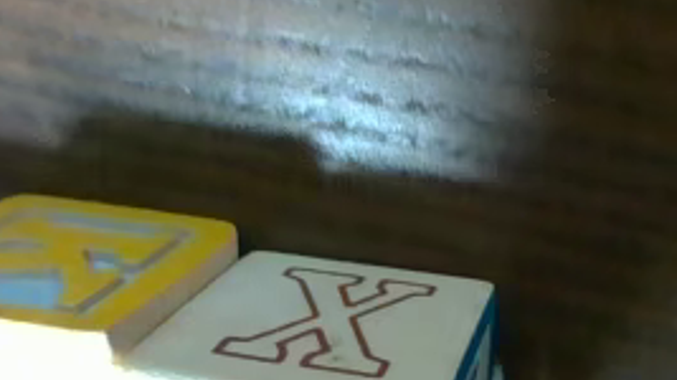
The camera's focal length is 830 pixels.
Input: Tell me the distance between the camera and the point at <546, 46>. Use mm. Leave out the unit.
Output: 86
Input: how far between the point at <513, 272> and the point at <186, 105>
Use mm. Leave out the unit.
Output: 43
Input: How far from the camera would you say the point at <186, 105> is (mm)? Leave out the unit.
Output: 101
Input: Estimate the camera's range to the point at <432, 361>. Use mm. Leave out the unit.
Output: 82
